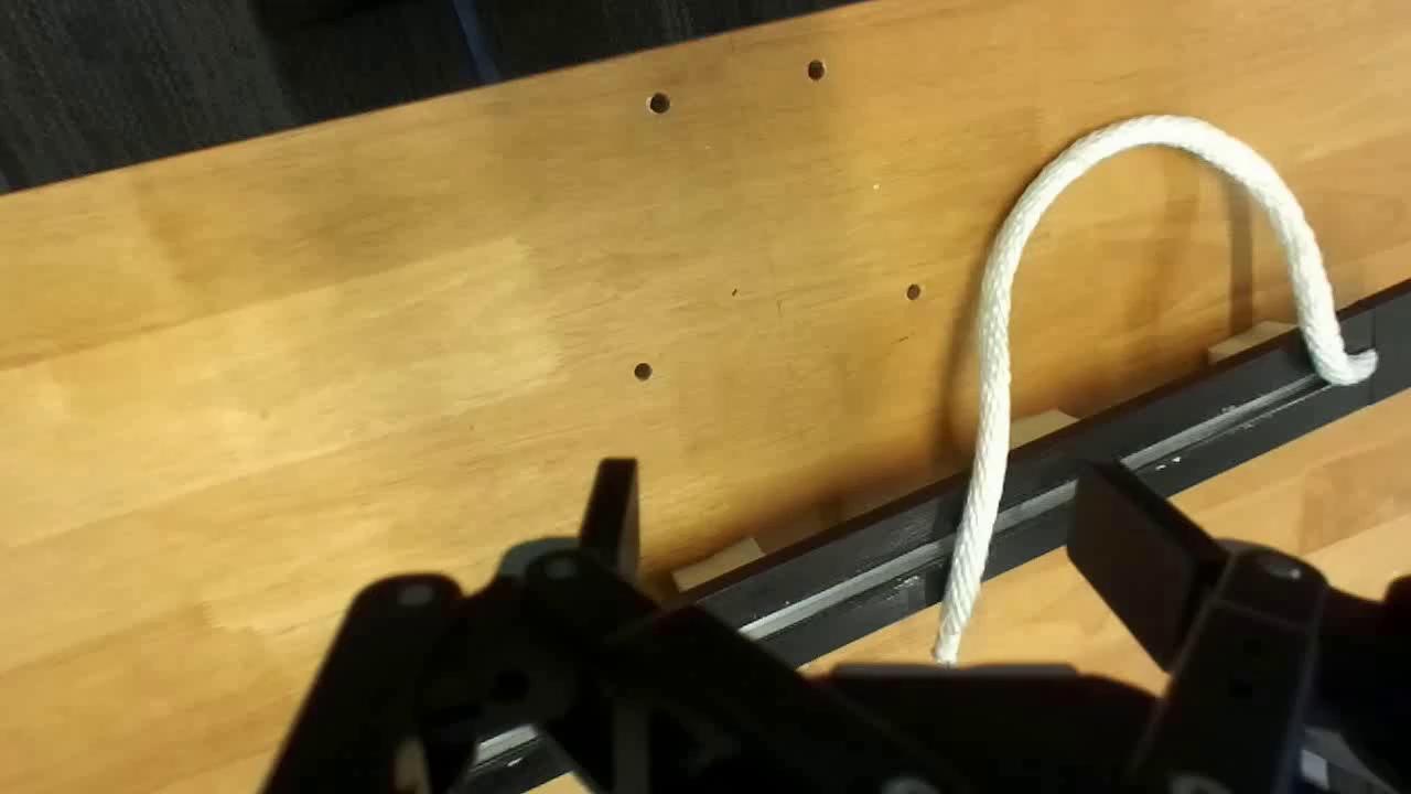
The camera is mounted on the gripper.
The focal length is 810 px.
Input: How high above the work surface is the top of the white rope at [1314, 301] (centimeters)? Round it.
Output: Approximately 7 centimeters.
